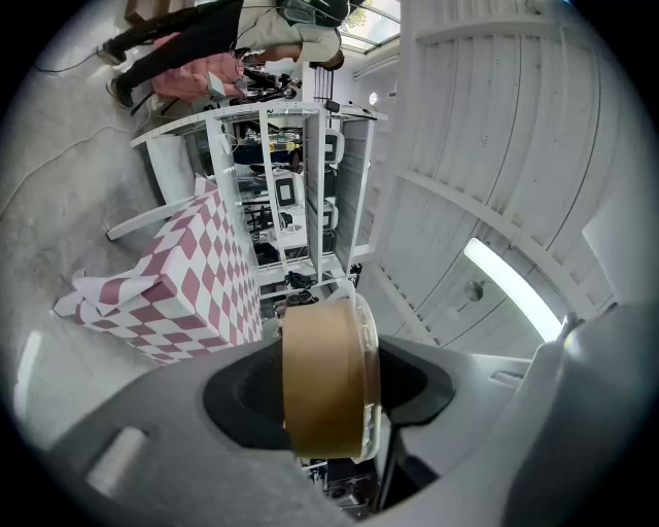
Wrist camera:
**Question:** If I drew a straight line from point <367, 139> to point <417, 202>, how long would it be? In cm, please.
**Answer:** 144 cm

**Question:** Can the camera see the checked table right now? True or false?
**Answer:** true

